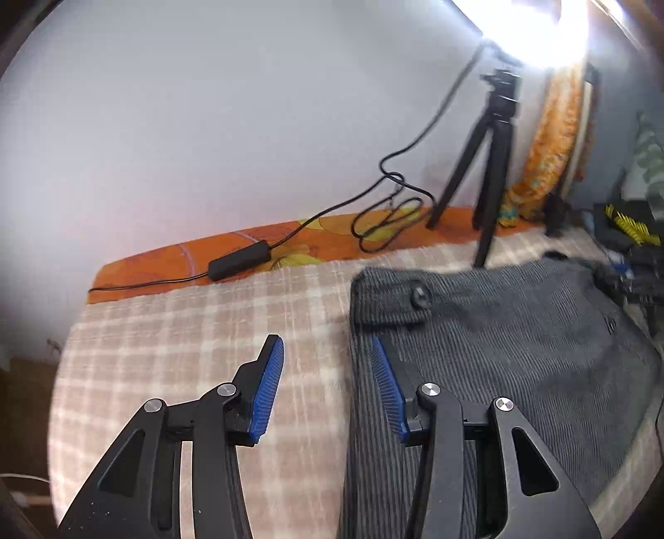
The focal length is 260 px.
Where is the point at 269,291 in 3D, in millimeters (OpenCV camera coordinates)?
(-51, 15, 230)

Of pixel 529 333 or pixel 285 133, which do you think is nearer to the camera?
pixel 529 333

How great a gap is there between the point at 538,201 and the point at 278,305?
1.344 ft

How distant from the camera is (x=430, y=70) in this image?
0.18m

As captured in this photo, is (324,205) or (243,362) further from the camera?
(324,205)

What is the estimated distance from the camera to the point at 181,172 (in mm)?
224

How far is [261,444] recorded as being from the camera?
13.9cm

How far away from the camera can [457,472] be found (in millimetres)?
40

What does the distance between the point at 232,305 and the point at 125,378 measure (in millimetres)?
131

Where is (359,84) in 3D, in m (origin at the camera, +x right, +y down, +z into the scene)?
(0.032, -0.183, 0.193)

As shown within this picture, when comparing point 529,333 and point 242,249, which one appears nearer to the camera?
point 529,333

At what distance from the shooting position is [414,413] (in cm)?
6.8

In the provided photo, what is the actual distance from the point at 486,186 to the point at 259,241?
0.878ft

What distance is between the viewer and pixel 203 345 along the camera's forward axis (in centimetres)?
19.3

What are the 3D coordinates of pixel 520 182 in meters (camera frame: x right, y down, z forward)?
(0.300, -0.143, 0.288)

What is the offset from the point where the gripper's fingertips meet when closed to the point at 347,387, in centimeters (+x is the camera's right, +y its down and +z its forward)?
(1.6, 4.5, 3.6)

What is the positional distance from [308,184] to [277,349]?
0.680 feet

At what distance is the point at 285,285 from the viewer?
0.764 feet

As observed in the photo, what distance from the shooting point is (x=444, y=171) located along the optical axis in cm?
29.0

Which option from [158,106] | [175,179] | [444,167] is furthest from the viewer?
[444,167]

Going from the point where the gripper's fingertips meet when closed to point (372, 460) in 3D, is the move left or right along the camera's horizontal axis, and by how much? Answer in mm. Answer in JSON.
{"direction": "right", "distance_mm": 29}

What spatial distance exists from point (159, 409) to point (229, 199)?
245 millimetres

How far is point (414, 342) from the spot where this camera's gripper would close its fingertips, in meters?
0.08

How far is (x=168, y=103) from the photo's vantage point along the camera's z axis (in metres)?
0.17

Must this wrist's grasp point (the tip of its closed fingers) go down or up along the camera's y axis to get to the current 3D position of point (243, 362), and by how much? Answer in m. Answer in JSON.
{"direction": "down", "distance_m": 0.033}

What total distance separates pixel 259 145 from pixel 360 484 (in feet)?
0.96

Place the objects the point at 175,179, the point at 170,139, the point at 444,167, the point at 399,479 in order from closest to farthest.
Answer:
1. the point at 399,479
2. the point at 170,139
3. the point at 175,179
4. the point at 444,167
